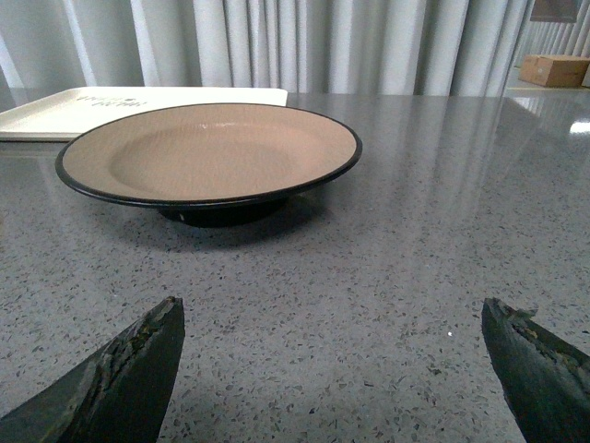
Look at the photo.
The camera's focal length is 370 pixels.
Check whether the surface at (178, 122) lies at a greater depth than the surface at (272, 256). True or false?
True.
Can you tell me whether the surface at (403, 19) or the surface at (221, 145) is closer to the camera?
The surface at (221, 145).
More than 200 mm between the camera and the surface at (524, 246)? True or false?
True.
